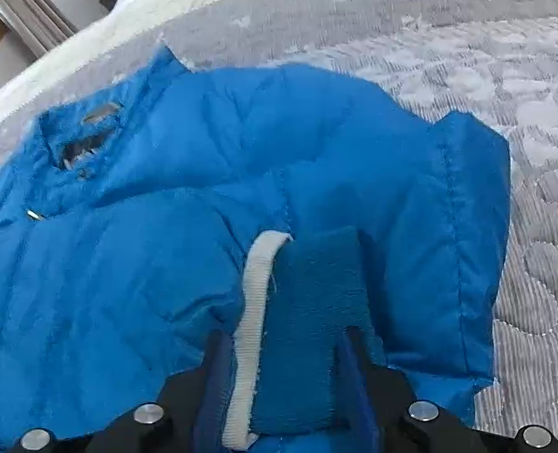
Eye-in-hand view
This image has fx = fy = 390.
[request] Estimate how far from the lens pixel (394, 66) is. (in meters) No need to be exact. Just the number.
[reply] 0.20
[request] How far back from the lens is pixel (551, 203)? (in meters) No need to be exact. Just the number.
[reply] 0.13
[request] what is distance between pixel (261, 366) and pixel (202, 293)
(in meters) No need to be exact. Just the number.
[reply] 0.03
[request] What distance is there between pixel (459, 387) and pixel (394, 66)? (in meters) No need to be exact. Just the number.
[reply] 0.18
